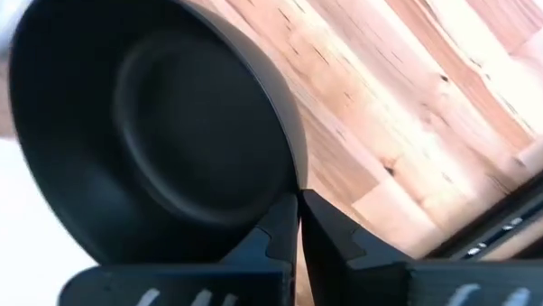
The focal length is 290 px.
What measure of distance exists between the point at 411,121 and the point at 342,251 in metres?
0.227

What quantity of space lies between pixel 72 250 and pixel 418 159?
1.048 feet

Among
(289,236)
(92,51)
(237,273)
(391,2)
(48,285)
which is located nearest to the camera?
(237,273)

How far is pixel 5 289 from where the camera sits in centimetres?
26.7

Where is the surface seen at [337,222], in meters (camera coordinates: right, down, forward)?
(0.017, 0.018, 0.077)

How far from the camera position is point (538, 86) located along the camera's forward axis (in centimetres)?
24.3

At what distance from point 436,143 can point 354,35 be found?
12.0 cm

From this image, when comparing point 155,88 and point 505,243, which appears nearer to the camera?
point 155,88

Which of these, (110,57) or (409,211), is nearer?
(110,57)

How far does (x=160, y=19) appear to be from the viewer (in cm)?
14.1

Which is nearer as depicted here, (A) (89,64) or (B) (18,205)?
(A) (89,64)

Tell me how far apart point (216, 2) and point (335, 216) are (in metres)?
0.226

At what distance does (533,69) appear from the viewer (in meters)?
0.241

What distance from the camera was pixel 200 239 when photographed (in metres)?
0.172

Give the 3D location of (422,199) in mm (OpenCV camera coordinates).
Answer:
(141, 43, 271)

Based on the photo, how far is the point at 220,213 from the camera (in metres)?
0.177

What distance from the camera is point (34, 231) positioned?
0.257 metres

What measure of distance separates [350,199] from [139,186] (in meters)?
0.184

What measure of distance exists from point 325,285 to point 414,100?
8.85 inches

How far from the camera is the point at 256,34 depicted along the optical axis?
0.810 feet

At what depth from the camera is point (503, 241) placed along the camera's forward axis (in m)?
0.259

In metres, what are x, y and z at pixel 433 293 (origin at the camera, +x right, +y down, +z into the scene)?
(0.020, 0.017, 0.036)

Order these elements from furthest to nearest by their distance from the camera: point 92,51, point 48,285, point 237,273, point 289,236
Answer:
point 48,285
point 92,51
point 289,236
point 237,273
